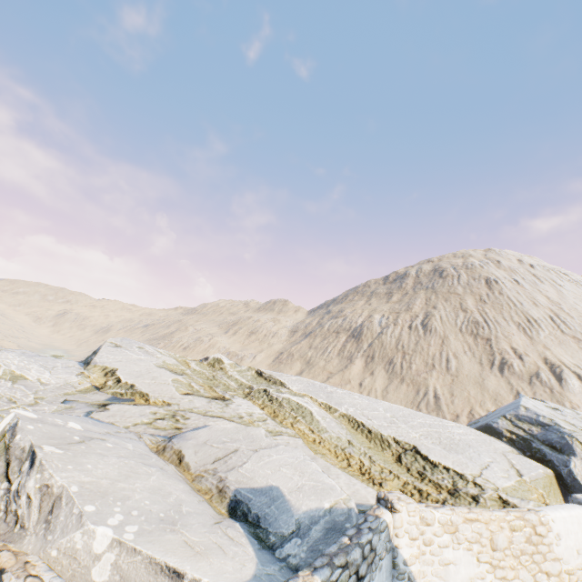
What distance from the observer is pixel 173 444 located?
7.10m

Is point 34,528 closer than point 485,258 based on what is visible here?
Yes

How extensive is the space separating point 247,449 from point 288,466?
1090 millimetres

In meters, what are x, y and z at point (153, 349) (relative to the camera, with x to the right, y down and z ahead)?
(-7.11, 3.03, 15.01)

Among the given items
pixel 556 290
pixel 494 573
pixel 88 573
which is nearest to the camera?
pixel 88 573

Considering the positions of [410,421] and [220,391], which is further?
[410,421]

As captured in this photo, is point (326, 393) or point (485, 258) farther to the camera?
point (485, 258)

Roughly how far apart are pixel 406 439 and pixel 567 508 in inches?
191

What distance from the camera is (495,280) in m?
64.2

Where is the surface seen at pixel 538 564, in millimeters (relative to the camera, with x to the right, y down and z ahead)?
(5991, 6606, 7035)

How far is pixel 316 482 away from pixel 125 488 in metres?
3.84

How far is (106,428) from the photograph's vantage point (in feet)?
21.7

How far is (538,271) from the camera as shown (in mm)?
70062

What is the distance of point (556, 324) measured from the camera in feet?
163

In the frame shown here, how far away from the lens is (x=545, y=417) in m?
14.5

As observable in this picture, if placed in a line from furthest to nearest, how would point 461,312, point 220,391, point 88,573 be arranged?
point 461,312, point 220,391, point 88,573

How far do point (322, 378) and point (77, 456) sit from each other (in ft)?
159

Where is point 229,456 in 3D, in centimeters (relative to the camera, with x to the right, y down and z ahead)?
(-146, 394, 691)

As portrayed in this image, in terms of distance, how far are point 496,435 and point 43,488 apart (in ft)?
61.3

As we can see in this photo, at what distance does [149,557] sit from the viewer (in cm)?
395

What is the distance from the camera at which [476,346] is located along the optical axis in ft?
158

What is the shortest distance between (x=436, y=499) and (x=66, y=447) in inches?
425

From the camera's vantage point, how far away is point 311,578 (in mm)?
3906
